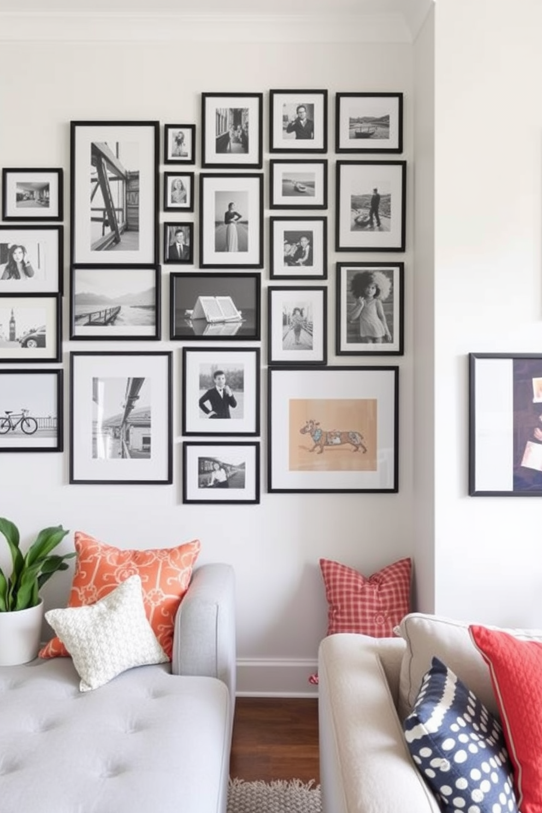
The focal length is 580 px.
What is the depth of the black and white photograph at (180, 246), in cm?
249.0
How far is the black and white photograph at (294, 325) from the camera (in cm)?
249.4
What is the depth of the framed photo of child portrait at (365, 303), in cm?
248.8
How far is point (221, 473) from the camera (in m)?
2.494
